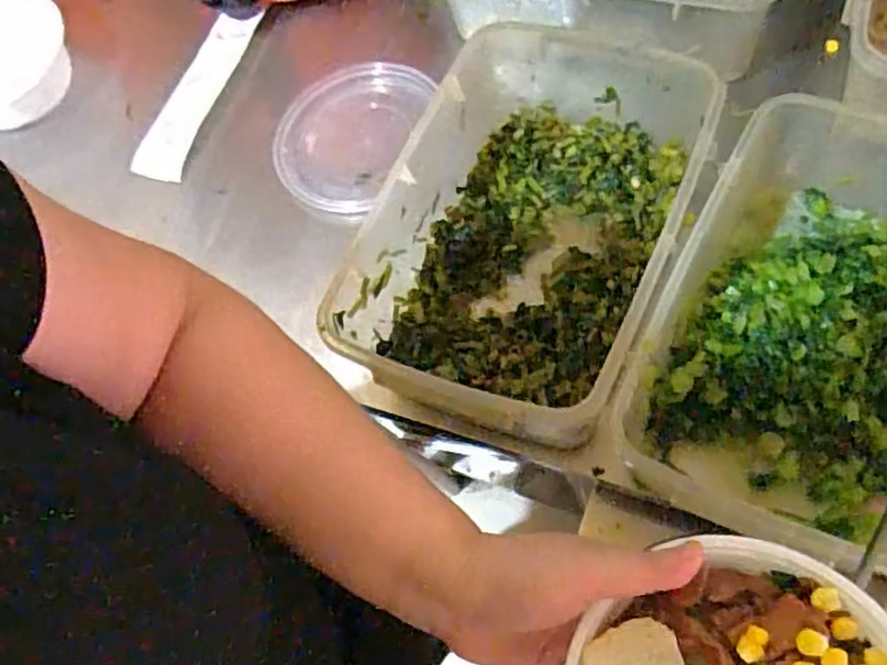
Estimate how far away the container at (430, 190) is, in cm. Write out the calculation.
Endpoints: (602, 39), (437, 413)
Physical span: about 32.3 cm
Span in the image = sqrt((602 - 437)^2 + (413 - 39)^2) = 409 px
Focal length: about 700 px
Depth = focal length * physical span / span in the image = 700 * 32.3 / 409 = 55.3 cm
